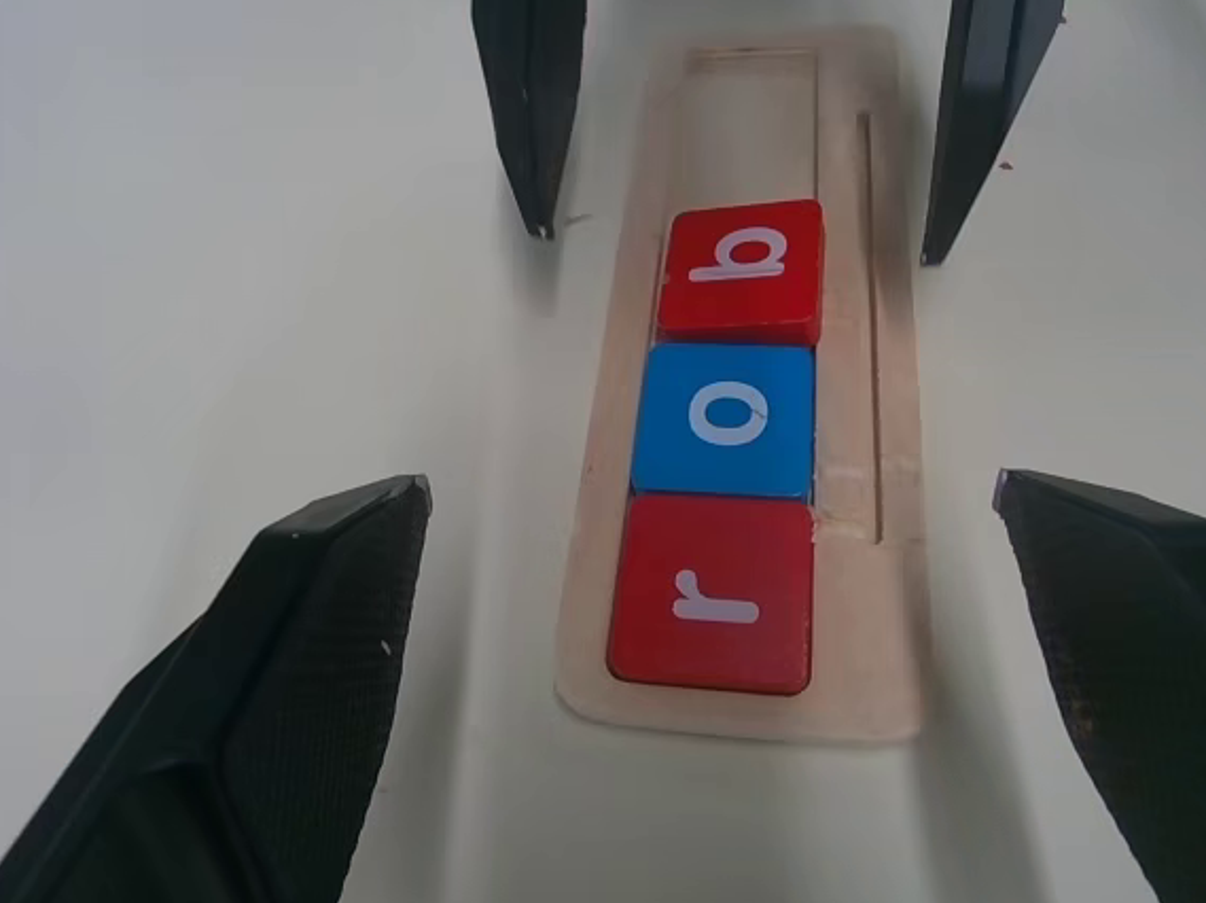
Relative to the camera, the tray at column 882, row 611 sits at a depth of 12 centimeters.
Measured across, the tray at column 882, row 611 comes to 5 centimeters.
